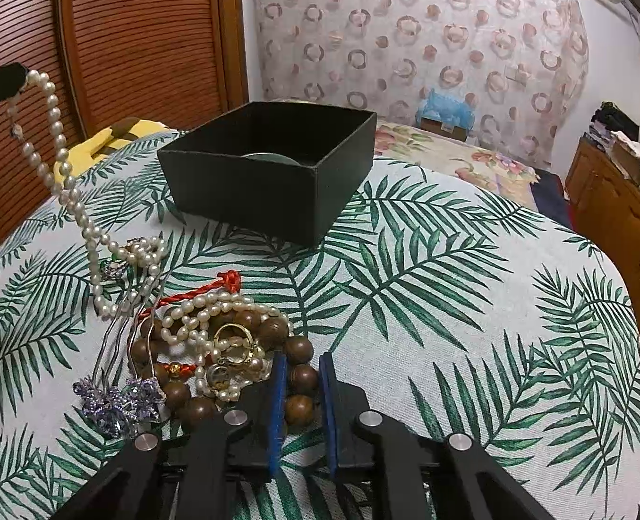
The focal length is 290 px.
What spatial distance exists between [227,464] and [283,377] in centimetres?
4.3

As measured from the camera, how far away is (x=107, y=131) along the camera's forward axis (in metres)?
0.537

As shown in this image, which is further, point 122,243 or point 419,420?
point 122,243

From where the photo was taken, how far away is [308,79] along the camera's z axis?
1859 mm

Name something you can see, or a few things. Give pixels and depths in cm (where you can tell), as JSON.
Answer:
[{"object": "wooden bead bracelet", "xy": [300, 378]}, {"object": "palm-leaf cloth", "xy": [446, 302], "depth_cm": 15.4}, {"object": "box", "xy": [267, 170], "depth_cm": 15.4}, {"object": "red cord", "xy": [210, 288]}, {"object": "necklace", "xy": [64, 180]}]

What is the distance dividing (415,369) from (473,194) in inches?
7.17

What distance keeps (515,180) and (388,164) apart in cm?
101.2

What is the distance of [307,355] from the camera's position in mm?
119

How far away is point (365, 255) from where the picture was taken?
0.180 m

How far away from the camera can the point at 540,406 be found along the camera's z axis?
105 mm

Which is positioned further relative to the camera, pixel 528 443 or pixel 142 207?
pixel 142 207

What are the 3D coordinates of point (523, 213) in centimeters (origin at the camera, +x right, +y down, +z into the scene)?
(18.9, -4.8, 22.0)

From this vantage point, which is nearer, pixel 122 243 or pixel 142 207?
pixel 122 243

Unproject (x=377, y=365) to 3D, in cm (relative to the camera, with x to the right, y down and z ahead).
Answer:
(2.7, 4.9, 12.8)

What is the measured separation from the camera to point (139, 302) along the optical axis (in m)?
0.151

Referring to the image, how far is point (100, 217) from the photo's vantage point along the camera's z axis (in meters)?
0.223

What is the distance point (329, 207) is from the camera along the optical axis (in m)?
0.181

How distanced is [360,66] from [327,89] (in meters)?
0.315
